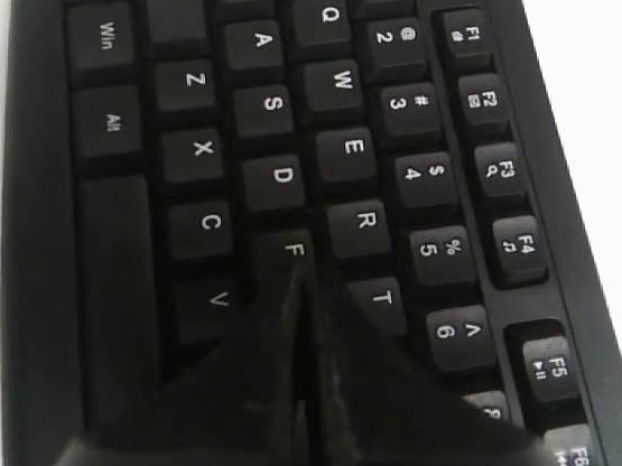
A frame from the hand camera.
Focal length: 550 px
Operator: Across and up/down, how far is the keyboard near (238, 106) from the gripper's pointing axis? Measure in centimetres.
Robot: 1.6 to the left, then 4.2 up
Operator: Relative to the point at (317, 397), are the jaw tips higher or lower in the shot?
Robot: higher
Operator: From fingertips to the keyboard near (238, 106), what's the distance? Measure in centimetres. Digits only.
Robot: 5.9
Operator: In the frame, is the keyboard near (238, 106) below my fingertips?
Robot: no
